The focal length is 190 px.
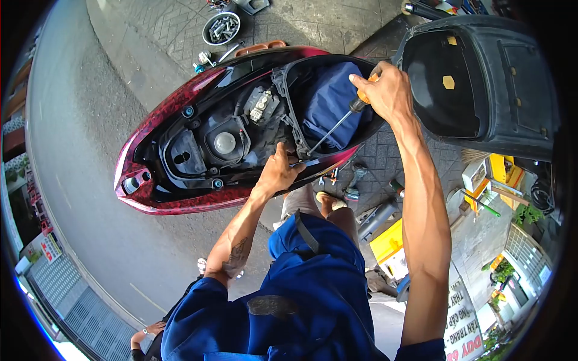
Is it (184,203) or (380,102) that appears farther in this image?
(184,203)

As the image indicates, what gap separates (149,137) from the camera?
41.2 cm

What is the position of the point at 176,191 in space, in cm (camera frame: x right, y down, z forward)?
(-29.4, 4.5, 45.0)

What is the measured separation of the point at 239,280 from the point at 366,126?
6.395 feet

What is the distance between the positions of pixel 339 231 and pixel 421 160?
34.8 centimetres

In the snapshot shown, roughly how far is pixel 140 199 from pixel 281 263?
398 mm

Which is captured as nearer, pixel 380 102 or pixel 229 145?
pixel 380 102

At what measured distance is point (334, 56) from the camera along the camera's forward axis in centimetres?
52.0

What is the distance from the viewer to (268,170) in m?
0.392

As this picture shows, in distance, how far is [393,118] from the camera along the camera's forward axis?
0.776ft

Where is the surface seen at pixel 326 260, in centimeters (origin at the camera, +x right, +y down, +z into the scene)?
(9.6, 19.3, 37.8)

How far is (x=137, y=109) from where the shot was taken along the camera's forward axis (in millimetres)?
1313

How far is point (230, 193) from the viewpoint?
0.454 m

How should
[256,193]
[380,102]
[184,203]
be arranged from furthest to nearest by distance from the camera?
[184,203]
[256,193]
[380,102]

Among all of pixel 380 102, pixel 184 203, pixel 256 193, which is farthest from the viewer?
pixel 184 203

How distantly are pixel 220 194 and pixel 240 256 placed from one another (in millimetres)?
164

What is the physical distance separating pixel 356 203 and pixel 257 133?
1.136 m

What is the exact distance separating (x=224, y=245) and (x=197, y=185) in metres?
0.187

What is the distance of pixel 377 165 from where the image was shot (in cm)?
123.9

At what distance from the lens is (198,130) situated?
17.90 inches

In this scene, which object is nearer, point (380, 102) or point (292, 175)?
point (380, 102)

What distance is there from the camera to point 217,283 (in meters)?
0.300

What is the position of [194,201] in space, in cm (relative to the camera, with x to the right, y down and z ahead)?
(-22.5, 6.8, 43.0)
